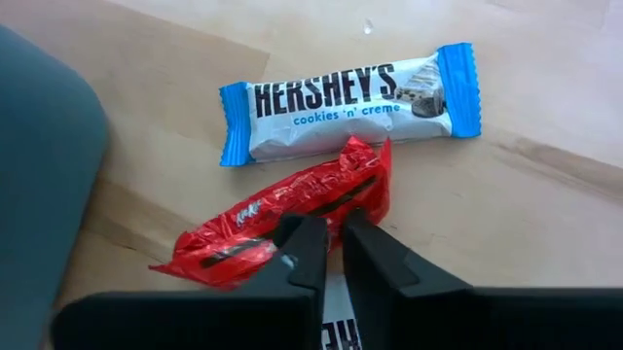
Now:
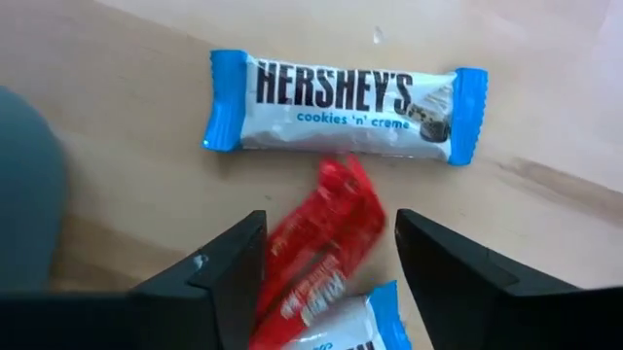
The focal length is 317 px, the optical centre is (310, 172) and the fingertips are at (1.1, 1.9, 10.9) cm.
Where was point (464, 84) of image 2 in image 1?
[449, 59]
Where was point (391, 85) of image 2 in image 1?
[374, 76]
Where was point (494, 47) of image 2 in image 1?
[484, 29]
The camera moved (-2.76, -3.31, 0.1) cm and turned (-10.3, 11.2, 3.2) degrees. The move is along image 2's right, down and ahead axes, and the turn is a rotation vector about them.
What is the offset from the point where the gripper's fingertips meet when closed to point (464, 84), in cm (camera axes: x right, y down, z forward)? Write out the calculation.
In image 1: (449, 59)
Lens distortion: small
Corrected for the turn = (449, 59) rotated by (10.3, -11.2, -3.2) degrees = (380, -7)
Parallax in y = -7 − 84 = -91 px
Pixels from centre = -7 − 172 = -179 px
Depth = (focal length × move down − pixels from centre × move ahead) ÷ parallax = (317 × (-3.31) − (-179) × 0.1) ÷ (-91) = (-1049.27 − (-17.9)) ÷ (-91) = -1031.37 ÷ (-91) = 11.3 cm
Right of the camera = (x − centre x) × depth ÷ focal length = (464 − 310) × 11.3 ÷ 317 = 5.5 cm
Down from the camera = (y − centre y) × depth ÷ focal length = (84 − 172) × 11.3 ÷ 317 = -3.1 cm
Offset = (right, down, depth) − fingertips = (5.5, -3.1, 11.3) − (1.1, 1.9, 10.9) = (4.4, -5.0, 0.4) cm
Between the fingers? no
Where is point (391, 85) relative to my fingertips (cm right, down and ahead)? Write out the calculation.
In image 1: (374, 76)
Lens distortion: small
Corrected for the turn = (374, 76) rotated by (10.3, -11.2, -3.2) degrees = (306, 10)
Parallax in x = 306 − 391 = -85 px
Pixels from centre = 306 − 310 = -4 px
Depth = (focal length × move right − pixels from centre × move ahead) ÷ parallax = (317 × (-2.76) − (-4) × 0.1) ÷ (-85) = (-874.92 − (-0.4)) ÷ (-85) = -874.52 ÷ (-85) = 10.3 cm
Right of the camera = (x − centre x) × depth ÷ focal length = (391 − 310) × 10.3 ÷ 317 = 2.6 cm
Down from the camera = (y − centre y) × depth ÷ focal length = (85 − 172) × 10.3 ÷ 317 = -2.8 cm
Offset = (right, down, depth) − fingertips = (2.6, -2.8, 10.3) − (1.1, 1.9, 10.9) = (1.5, -4.7, -0.6) cm
Between the fingers? no
